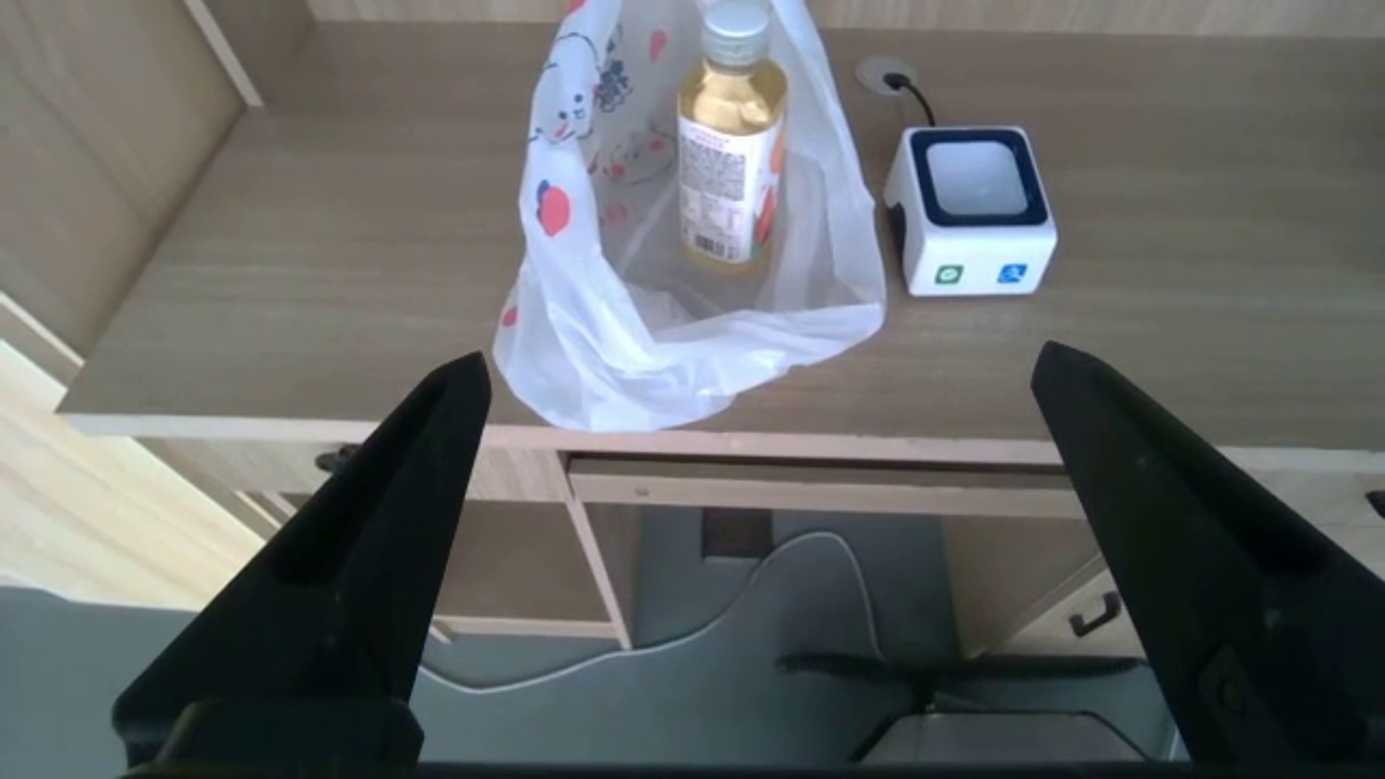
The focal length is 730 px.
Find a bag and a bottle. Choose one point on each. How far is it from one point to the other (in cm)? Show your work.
Bag: at (637, 338), depth ≈ 36.8 cm
Bottle: at (732, 94), depth ≈ 42.2 cm
Difference in the image plane ≈ 15.8 cm
Depth difference = 42.2 - 36.8 = 5.4 cm
Distance = sqrt(difference in the image plane^2 + depth difference^2) = sqrt(15.8^2 + 5.4^2) = 16.7 cm
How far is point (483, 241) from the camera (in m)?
0.555
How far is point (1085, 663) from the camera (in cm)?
105.0
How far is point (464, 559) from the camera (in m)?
1.046
